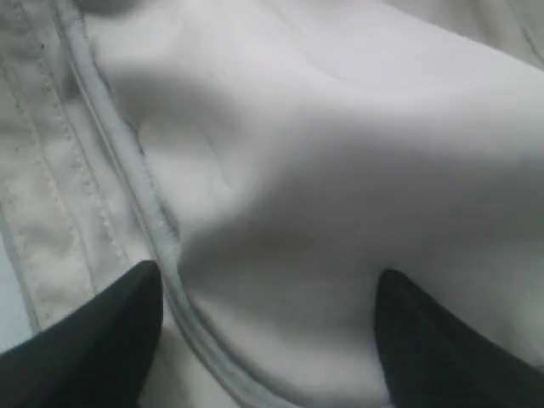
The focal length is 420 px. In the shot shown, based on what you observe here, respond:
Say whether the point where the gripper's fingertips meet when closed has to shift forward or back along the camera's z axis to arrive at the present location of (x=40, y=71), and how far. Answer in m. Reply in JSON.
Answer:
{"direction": "forward", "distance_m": 0.031}

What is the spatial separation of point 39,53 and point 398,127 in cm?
12.9

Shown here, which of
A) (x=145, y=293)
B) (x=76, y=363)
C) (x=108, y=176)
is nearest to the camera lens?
(x=76, y=363)

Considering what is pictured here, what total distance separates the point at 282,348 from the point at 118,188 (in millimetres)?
72

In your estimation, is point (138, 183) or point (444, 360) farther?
point (138, 183)

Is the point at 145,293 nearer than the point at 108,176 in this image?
Yes

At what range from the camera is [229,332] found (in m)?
0.122

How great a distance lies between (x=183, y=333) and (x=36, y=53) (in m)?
0.112

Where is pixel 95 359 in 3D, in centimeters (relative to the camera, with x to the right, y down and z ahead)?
(-3.1, 3.1, 7.6)

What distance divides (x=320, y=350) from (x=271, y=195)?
0.048 m

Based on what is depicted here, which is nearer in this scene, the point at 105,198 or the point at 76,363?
the point at 76,363

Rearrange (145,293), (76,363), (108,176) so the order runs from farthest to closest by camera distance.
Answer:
1. (108,176)
2. (145,293)
3. (76,363)

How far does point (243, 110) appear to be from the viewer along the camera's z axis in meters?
0.113

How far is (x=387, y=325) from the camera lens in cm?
10.8

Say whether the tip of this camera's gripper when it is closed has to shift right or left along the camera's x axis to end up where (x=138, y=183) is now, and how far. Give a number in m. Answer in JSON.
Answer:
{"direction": "left", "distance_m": 0.042}

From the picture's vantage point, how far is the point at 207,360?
12.2 cm

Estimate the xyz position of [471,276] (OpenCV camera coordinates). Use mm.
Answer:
(56, 25, 118)

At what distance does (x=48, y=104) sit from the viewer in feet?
0.486

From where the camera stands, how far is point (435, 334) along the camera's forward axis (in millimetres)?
85

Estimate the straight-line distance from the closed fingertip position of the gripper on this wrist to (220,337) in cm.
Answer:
1.9

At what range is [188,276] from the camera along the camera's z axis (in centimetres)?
12.5

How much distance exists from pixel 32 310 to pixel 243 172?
7.6 cm

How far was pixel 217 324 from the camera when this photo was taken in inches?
4.83

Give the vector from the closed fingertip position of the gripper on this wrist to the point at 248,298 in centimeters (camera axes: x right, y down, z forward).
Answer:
(-0.6, 0.1, 0.4)

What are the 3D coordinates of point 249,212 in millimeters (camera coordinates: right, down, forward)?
(-6, 7, 114)

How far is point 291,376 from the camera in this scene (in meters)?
0.117
